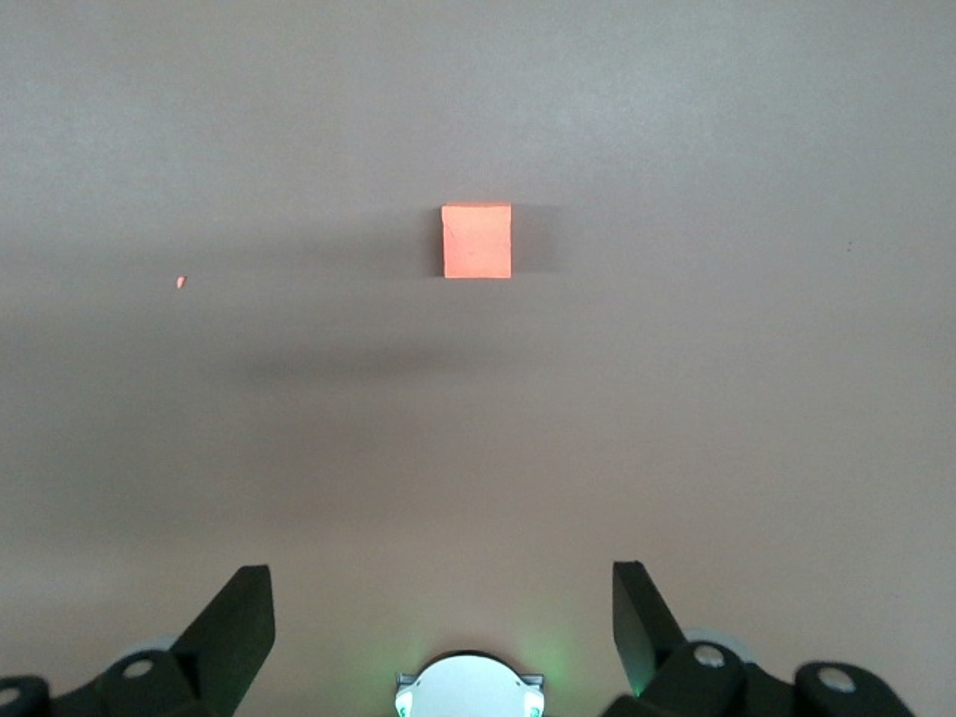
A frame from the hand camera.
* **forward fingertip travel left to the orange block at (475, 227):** 37.3 centimetres
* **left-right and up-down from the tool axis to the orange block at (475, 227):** right: 0.9 centimetres / up: 13.7 centimetres
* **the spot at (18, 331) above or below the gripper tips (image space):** above
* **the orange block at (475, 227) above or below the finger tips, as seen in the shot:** above
